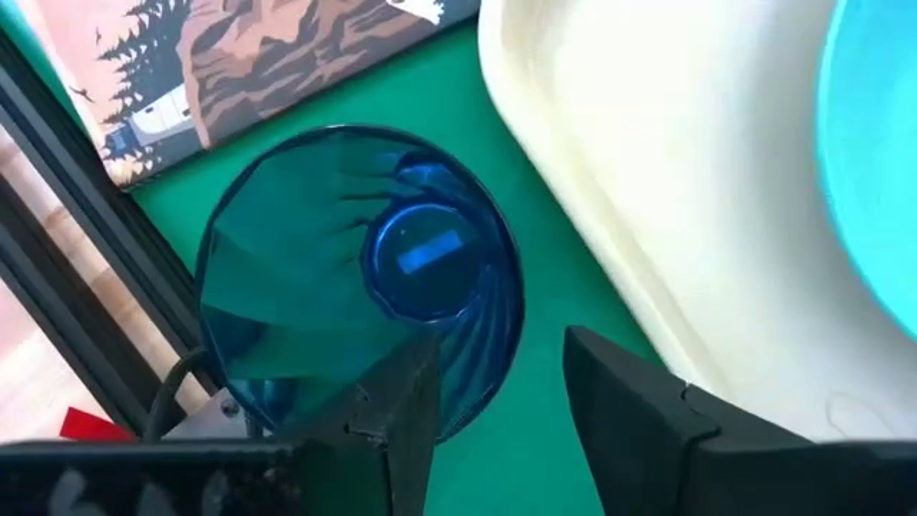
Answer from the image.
Verify: TCP axis passes within 1.8 in of the tray located at (654, 91). Write 1 for yes and 0 for no.
0
How far is the tray located at (654, 91) from me, looking through this camera, in inches?
8.5 in.
